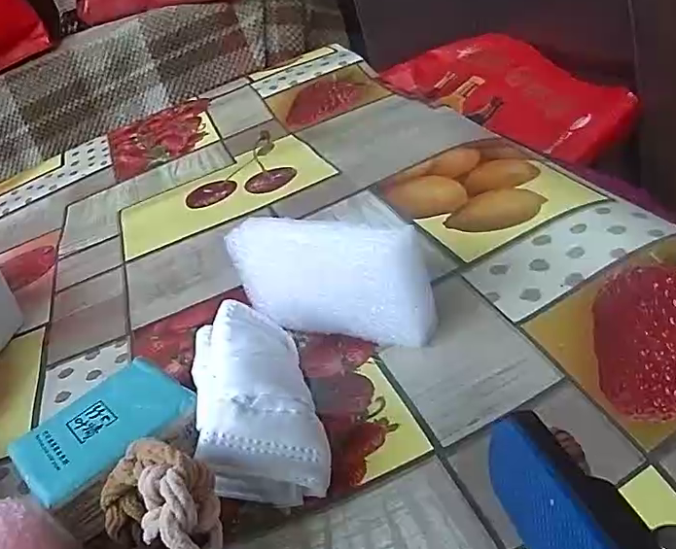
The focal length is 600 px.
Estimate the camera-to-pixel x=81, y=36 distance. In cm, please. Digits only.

71.8

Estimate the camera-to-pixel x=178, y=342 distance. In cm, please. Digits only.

29.5

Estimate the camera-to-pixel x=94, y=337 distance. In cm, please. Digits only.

31.6

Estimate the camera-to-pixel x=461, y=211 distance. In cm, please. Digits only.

31.9

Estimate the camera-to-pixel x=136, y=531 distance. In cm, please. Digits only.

17.5

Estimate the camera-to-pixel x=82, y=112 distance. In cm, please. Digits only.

71.9

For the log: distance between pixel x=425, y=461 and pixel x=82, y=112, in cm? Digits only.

69.4

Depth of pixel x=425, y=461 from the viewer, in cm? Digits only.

19.9

